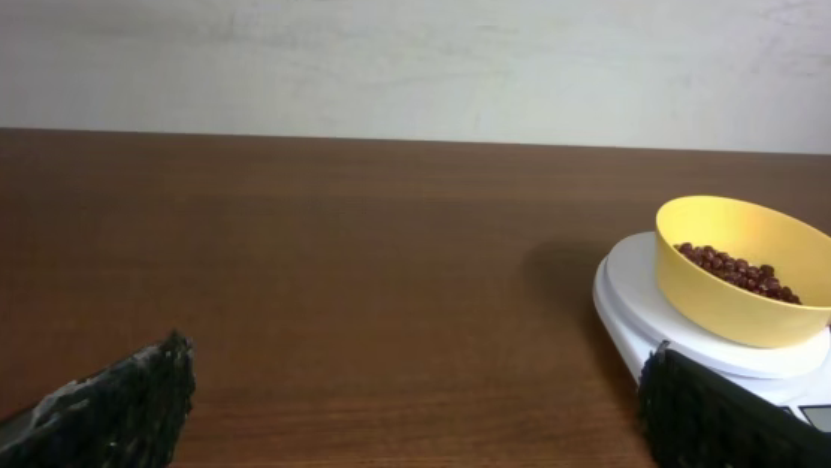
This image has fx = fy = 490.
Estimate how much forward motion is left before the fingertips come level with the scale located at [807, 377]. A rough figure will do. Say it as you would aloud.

six inches

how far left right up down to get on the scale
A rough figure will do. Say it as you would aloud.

nine inches right; six inches down

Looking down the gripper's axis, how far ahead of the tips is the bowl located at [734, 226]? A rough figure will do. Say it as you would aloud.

nine inches

